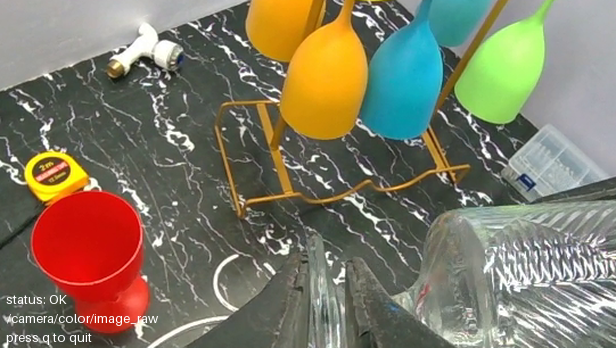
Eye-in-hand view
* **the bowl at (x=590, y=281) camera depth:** 121 mm
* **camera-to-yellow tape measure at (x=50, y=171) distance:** 584 mm
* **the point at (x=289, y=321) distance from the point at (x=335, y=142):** 651 mm
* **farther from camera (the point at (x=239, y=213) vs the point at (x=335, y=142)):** The point at (x=335, y=142)
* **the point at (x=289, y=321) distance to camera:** 92 mm
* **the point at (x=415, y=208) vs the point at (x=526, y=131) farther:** The point at (x=526, y=131)
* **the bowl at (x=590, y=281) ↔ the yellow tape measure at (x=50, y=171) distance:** 593 mm
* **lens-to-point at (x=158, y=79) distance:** 722 mm
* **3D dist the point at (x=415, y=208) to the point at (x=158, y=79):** 411 mm
